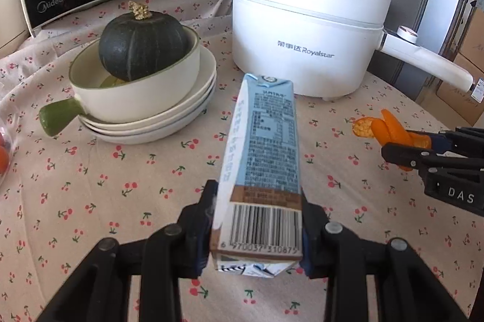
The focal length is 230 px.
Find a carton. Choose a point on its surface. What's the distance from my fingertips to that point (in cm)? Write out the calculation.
Where the fingertips would meet: pixel (251, 189), depth ≈ 13.1 cm
Carton: pixel (256, 232), depth ≈ 7.7 cm
Forward = object depth - fingertip depth = 7.7 - 13.1 = -5.4 cm
Right of the fingertips ≈ 0.2 cm
Down from the fingertips ≈ 0.3 cm
Straight-line distance = sqrt(forward^2 + right^2 + down^2) = sqrt((-5.4)^2 + 0.2^2 + 0.3^2) = 5.4 cm
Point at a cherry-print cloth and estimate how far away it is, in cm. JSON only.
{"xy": [71, 190], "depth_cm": 16.4}
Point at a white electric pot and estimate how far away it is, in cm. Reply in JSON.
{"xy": [309, 15], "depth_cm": 20.6}
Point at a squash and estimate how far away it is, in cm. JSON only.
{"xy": [143, 42], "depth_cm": 17.8}
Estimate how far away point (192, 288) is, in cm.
12.9
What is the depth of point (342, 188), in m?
0.195
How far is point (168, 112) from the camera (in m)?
0.183
